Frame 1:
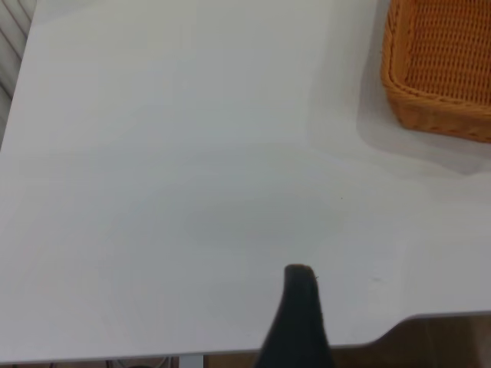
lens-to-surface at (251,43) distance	0.628 m
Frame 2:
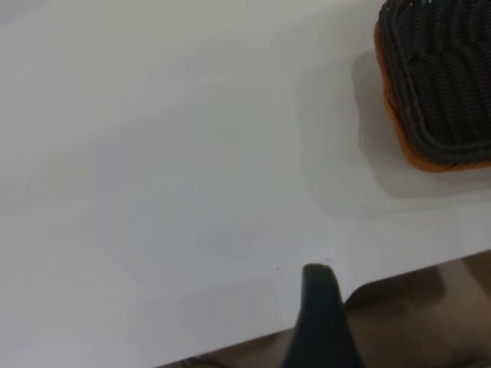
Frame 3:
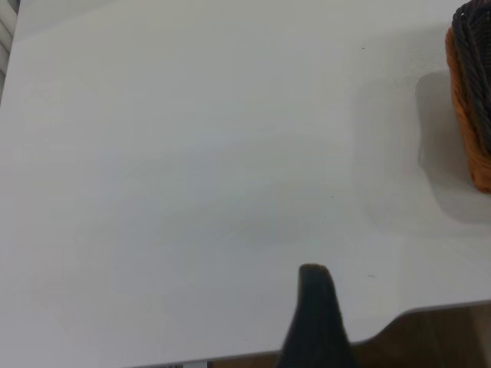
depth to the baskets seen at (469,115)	0.449 m
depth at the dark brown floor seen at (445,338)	1.110 m
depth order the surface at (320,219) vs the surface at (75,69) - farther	the surface at (75,69)
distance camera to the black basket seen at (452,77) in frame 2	0.556 m
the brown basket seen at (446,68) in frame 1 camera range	0.576 m
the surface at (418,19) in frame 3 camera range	0.629 m
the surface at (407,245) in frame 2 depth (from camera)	0.546 m
